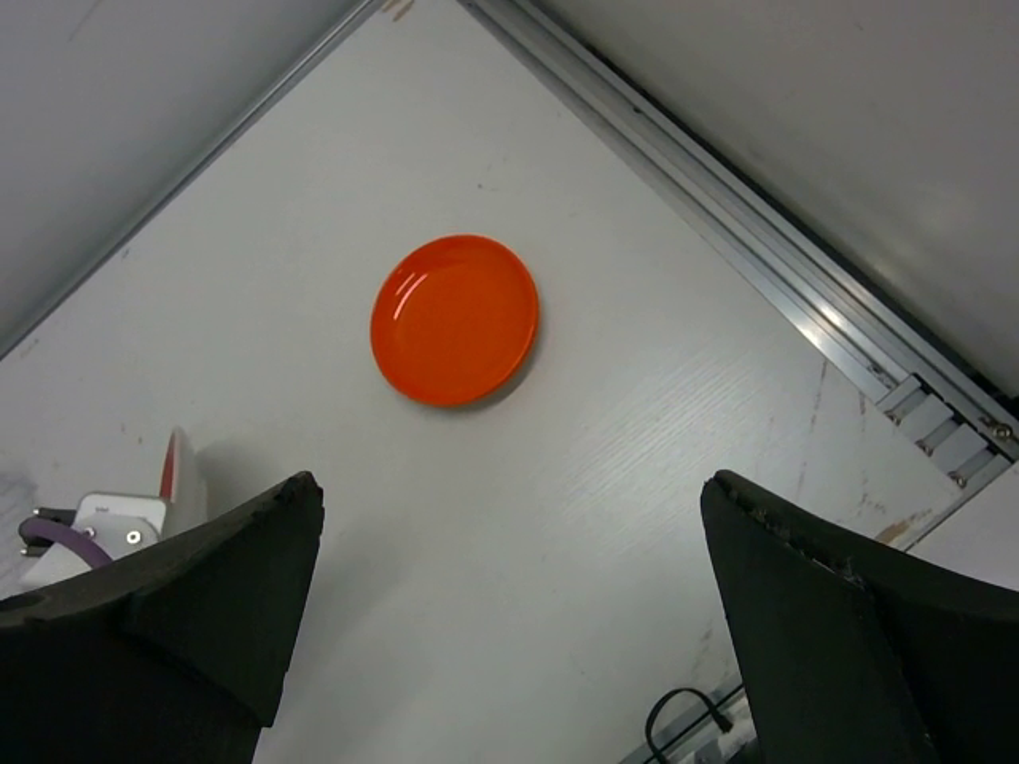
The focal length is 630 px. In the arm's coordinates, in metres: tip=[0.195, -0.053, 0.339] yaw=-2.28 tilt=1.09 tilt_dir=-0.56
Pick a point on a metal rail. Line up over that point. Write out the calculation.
Metal rail: at (765, 239)
Where the gripper would land: (645, 515)
Error right in the picture ≈ 0.106 m
Error up in the picture ≈ 0.215 m
Picture right, in the arm's axes = (cos(yaw), sin(yaw)) = (cos(-2.28), sin(-2.28)) = (-0.651, -0.759)
Picture up, in the arm's axes = (-sin(yaw), cos(yaw)) = (0.759, -0.651)
Move = error right × picture right + error up × picture up = 0.106 × (-0.651, -0.759) + 0.215 × (0.759, -0.651) = (0.094, -0.220) m
New position = tip + move = (0.195, -0.053) + (0.094, -0.220) = (0.289, -0.273) m
Distance to move = √(0.094² + (-0.220)²) = 0.239 m
Lined up before moving (within 0.02 m)? 0.239 ≥ 0.02, so no
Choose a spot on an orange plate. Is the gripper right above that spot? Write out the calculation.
Orange plate: at (456, 319)
Where the gripper would land: (645, 515)
Error right in the picture ≈ -0.150 m
Error up in the picture ≈ 0.168 m
Picture right, in the arm's axes = (cos(yaw), sin(yaw)) = (cos(-2.28), sin(-2.28)) = (-0.651, -0.759)
Picture up, in the arm's axes = (-sin(yaw), cos(yaw)) = (0.759, -0.651)
Move = error right × picture right + error up × picture up = -0.150 × (-0.651, -0.759) + 0.168 × (0.759, -0.651) = (0.225, 0.004) m
New position = tip + move = (0.195, -0.053) + (0.225, 0.004) = (0.420, -0.049) m
Distance to move = √(0.225² + 0.004²) = 0.225 m
Lined up (within 0.02 m)? 0.225 ≥ 0.02, so no
